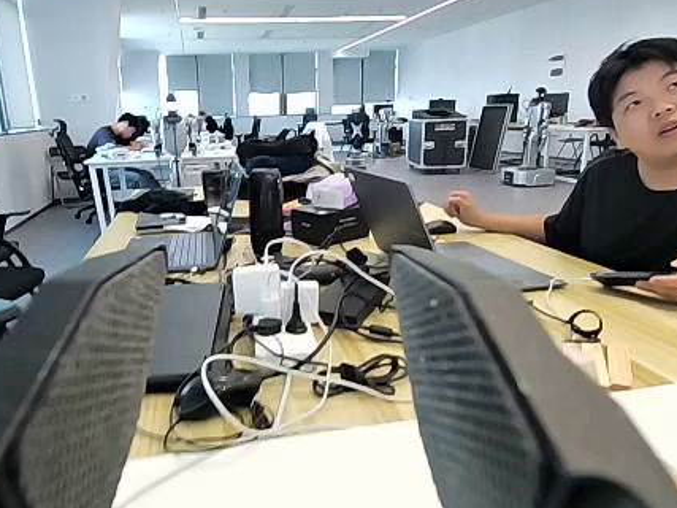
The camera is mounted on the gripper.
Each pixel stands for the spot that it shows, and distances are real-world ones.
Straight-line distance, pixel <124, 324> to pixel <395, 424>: 518 millimetres.
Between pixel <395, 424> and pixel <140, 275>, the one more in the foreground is pixel <140, 275>.
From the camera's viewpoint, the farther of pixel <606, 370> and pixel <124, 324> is pixel <606, 370>.
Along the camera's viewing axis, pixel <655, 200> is 1035 millimetres out.
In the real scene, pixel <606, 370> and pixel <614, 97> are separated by 557 millimetres, point to point.
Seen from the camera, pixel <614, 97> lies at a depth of 974 millimetres.
